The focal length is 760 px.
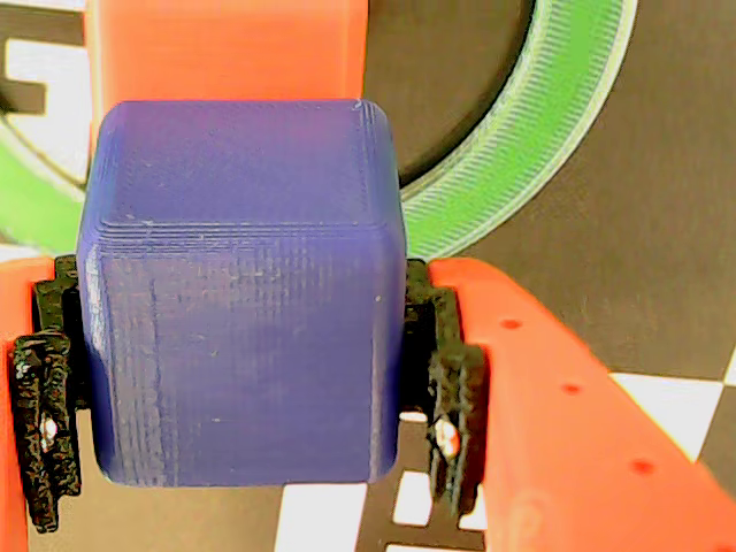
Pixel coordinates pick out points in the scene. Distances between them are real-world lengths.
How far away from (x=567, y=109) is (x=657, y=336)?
0.151 ft

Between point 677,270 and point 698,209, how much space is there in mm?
11

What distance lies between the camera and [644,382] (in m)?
0.132

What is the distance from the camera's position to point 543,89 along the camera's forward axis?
0.340ft

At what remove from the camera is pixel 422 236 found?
0.113m

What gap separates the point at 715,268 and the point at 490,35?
0.055m

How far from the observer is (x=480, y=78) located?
4.16 inches

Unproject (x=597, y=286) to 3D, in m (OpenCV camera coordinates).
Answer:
(0.033, 0.002, 0.123)

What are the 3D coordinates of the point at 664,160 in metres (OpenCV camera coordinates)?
(0.041, -0.017, 0.113)

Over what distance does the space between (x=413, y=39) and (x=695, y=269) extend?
60 mm

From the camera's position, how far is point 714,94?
0.109m

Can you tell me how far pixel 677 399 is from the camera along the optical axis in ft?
0.441

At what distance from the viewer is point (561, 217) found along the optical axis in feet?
0.384

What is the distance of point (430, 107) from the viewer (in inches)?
4.22

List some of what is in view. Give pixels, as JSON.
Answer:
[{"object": "small deep-blue cube", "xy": [243, 293]}]
